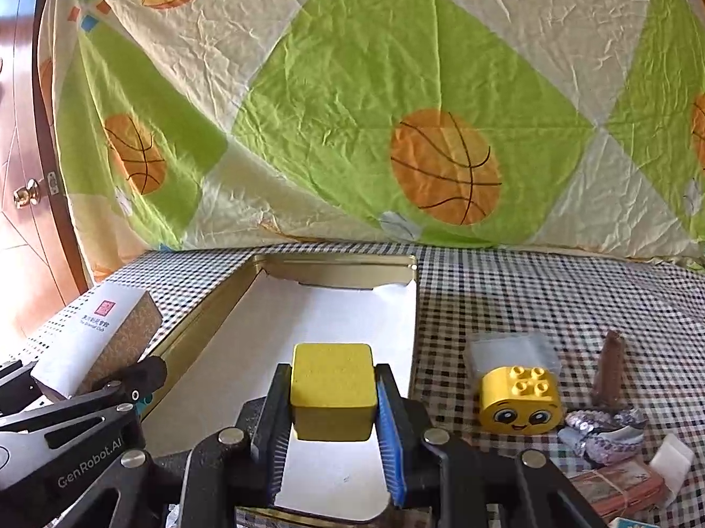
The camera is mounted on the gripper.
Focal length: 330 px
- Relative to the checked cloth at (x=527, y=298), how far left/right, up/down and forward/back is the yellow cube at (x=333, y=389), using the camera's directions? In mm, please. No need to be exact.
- Left: 235mm, down: 21mm and back: 240mm.
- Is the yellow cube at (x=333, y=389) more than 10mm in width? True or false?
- True.
